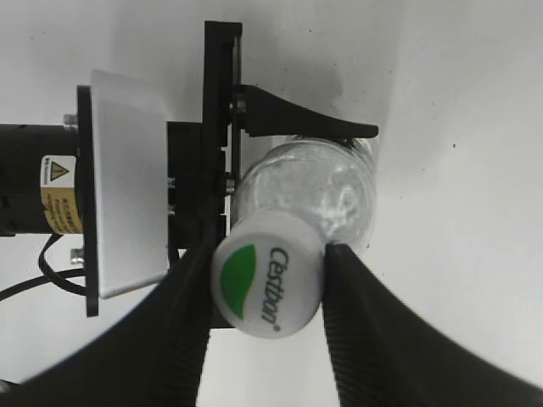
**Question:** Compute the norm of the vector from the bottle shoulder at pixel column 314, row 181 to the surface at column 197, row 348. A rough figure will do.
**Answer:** About 87 millimetres.

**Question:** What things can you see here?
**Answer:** A capped clear bottle, a robot gripper, a cable and a pale surface

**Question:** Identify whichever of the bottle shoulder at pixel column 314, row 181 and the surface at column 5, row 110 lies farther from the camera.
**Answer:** The surface at column 5, row 110.

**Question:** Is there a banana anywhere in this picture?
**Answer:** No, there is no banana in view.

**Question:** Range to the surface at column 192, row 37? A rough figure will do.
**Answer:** About 273 millimetres.

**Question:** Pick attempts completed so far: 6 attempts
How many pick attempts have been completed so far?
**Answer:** 6 attempts

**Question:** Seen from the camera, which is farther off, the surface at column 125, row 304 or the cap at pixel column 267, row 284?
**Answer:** The surface at column 125, row 304.

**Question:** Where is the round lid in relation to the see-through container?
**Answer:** The round lid is on top of the see-through container.

